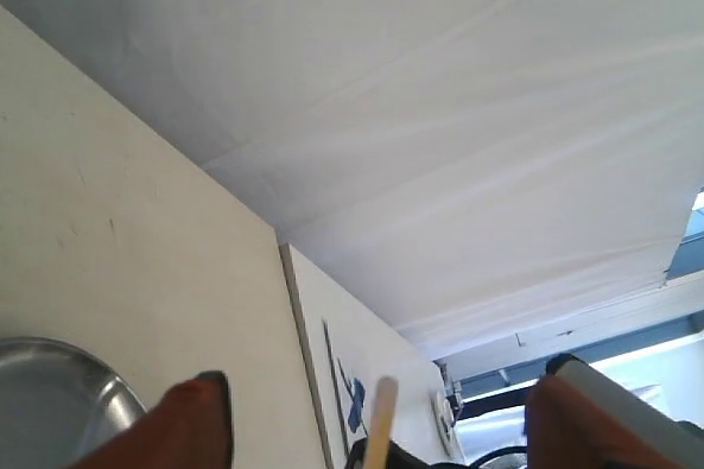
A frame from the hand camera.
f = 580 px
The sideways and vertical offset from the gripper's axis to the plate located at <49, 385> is 24 cm to the left and 16 cm down.
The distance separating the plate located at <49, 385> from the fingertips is 39 cm.
